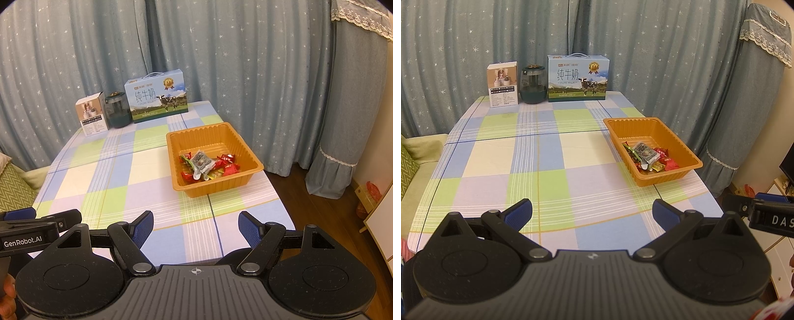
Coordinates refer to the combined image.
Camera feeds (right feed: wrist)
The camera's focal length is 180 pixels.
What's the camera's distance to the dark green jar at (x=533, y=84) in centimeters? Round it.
That's 73 centimeters.
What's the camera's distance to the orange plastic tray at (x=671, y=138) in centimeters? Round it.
That's 55 centimeters.
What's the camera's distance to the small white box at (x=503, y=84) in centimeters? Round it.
That's 68 centimeters.
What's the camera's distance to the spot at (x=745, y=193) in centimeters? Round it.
That's 111 centimeters.
